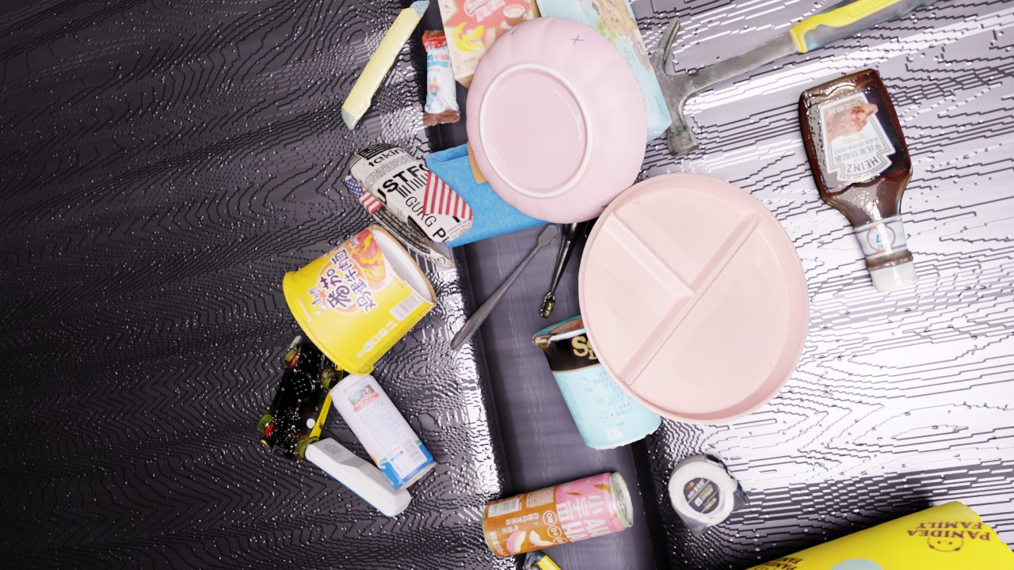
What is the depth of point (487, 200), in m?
0.751
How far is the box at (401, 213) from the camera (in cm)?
77.8
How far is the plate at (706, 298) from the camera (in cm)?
66.0
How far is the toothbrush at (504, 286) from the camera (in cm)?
78.1
